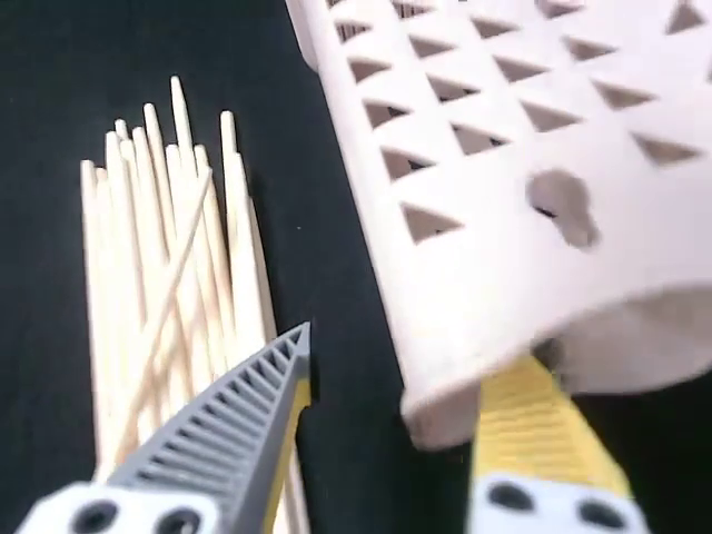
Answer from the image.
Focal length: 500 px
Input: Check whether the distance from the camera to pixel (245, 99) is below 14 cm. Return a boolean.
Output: False
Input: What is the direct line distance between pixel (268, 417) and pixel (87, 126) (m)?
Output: Approximately 0.206 m.
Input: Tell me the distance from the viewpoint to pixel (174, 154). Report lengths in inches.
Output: The depth is 8.4 in.
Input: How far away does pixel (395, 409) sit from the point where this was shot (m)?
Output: Estimated at 0.154 m.
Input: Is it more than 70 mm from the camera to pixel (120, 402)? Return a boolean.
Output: True
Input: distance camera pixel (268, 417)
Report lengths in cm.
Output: Around 9.8 cm.
